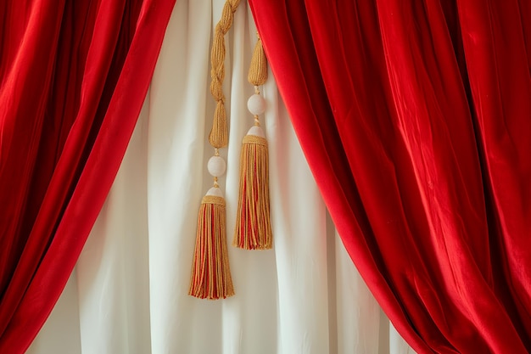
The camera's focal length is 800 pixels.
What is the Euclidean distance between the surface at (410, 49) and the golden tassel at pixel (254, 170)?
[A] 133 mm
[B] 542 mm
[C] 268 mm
[C] 268 mm

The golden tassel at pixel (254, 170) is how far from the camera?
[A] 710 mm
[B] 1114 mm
[B] 1114 mm

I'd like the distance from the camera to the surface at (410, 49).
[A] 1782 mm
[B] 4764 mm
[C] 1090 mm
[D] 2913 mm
[C] 1090 mm

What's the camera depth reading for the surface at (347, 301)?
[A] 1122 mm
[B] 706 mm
[A] 1122 mm

